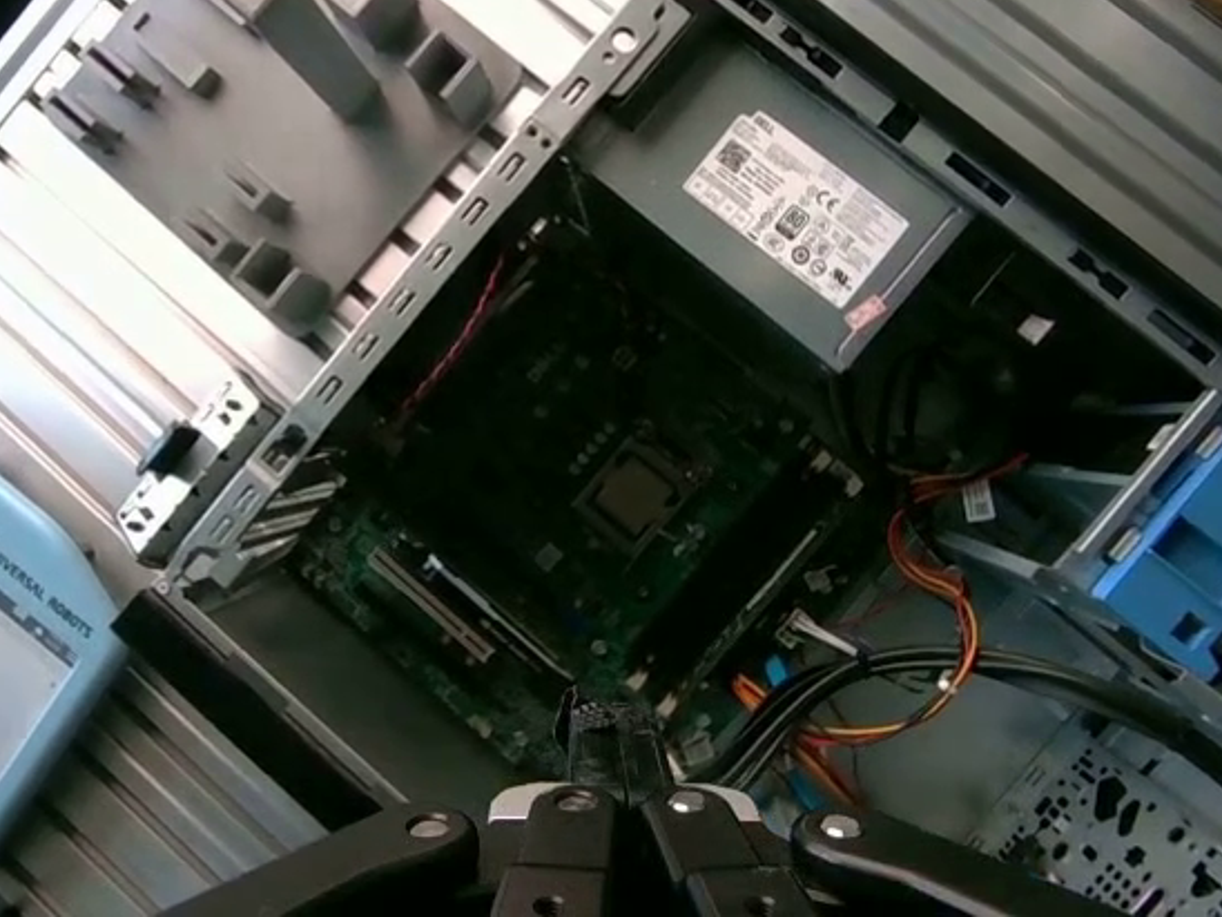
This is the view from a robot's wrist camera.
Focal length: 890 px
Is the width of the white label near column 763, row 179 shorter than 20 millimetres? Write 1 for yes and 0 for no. 0
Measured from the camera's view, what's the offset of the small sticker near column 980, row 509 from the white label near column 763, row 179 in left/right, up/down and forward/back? 126 millimetres to the right / 140 millimetres down / 87 millimetres forward
